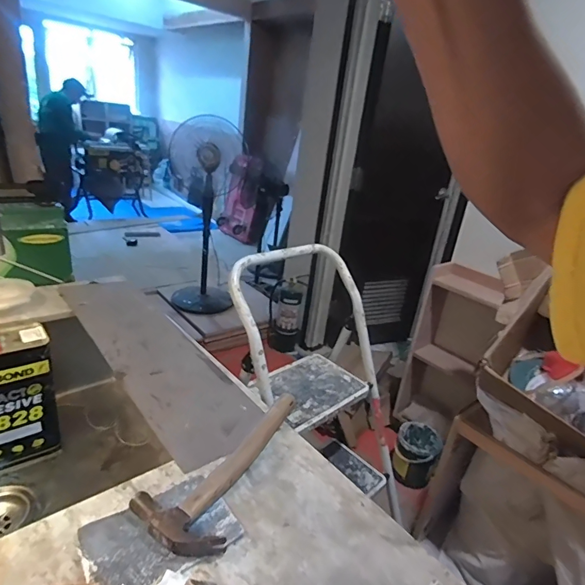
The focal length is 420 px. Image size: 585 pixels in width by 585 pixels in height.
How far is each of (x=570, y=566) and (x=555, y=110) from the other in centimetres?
121.7

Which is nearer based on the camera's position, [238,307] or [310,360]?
[238,307]

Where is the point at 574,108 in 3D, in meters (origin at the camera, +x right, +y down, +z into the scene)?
(0.171, -0.111, 0.251)

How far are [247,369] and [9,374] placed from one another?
421mm

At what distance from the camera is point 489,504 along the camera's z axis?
1229mm

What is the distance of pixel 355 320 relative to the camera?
1.108 m

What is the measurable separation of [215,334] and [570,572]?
181.9 centimetres

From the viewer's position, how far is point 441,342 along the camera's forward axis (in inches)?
68.63

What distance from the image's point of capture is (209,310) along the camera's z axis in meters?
2.579

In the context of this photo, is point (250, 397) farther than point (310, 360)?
No

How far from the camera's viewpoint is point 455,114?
0.253m

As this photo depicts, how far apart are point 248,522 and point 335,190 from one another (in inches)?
83.29

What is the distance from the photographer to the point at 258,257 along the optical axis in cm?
94.1

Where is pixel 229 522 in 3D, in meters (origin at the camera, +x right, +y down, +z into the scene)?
(-0.071, 0.260, 0.469)

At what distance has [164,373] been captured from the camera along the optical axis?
2.358 feet

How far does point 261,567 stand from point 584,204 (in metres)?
0.434

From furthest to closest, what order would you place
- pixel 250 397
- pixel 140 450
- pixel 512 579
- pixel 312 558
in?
pixel 512 579, pixel 140 450, pixel 250 397, pixel 312 558

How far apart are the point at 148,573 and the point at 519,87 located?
50.9 cm

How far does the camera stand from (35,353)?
70.8 cm

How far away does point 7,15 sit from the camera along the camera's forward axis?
130.6 cm

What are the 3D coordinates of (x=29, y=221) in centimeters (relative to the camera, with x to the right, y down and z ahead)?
(-58.4, -15.9, 92.1)

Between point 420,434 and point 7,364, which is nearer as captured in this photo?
point 7,364

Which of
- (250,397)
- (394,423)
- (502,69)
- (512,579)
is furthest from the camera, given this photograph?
(394,423)
